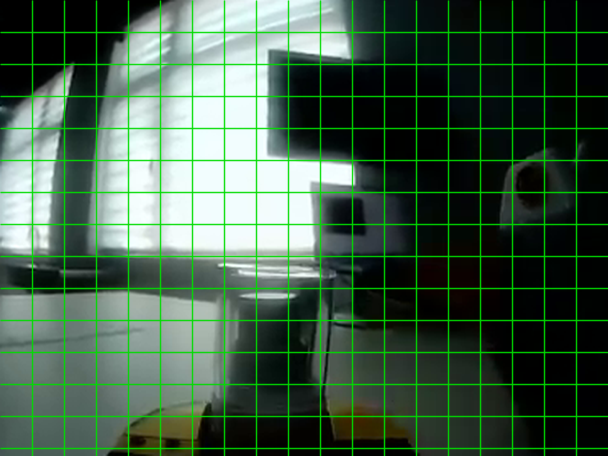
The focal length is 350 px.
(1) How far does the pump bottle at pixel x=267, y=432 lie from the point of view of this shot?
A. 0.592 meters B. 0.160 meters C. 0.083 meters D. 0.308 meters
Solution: C.
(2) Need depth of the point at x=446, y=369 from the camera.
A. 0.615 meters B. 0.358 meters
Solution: B.
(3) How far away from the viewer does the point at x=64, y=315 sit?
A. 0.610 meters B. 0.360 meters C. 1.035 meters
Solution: A.
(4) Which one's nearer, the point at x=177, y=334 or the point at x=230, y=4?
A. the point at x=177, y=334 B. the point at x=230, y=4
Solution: A.
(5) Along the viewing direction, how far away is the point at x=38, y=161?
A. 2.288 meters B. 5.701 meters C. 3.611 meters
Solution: A.
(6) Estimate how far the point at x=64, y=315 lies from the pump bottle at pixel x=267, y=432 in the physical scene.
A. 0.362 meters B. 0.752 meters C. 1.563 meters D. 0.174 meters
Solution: B.
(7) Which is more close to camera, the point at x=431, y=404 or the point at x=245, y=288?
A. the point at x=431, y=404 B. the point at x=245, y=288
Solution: B.
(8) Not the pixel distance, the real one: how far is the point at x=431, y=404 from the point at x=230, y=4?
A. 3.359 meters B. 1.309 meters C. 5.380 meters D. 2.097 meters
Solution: D.
